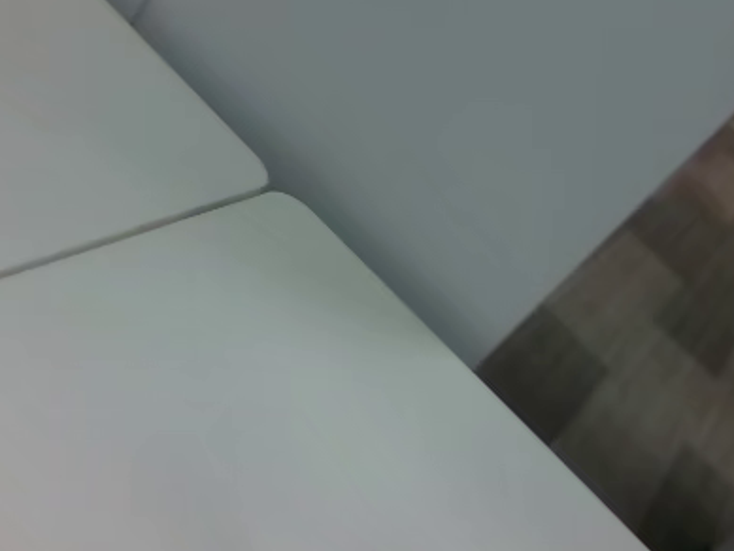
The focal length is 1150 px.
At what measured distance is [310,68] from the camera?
828mm

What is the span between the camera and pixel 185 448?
578 millimetres

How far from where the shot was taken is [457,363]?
80.7cm

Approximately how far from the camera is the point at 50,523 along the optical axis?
0.493 metres

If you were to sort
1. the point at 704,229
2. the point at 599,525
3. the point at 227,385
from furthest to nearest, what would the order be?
the point at 704,229 → the point at 599,525 → the point at 227,385

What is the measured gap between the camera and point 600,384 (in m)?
2.407

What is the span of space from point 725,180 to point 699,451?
68.56 inches

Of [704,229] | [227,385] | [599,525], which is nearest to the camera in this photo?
[227,385]

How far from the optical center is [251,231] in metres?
0.763

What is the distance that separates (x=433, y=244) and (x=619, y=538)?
0.762ft

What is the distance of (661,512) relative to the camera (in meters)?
2.193

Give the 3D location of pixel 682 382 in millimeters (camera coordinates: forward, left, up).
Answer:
(2648, -698, -237)

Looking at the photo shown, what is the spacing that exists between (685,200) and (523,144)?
2928mm

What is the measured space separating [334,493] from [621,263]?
2391 mm

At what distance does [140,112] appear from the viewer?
78.4 cm

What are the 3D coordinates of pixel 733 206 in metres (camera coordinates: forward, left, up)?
(3.816, -1.168, 0.223)

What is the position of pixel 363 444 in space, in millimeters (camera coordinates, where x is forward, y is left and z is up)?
(672, 2, -98)

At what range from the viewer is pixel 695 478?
2.360m

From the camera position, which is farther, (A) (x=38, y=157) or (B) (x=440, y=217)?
(B) (x=440, y=217)

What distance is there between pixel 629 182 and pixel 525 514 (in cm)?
22.1

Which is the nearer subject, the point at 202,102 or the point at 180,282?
the point at 180,282

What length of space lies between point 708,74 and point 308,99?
0.276 metres
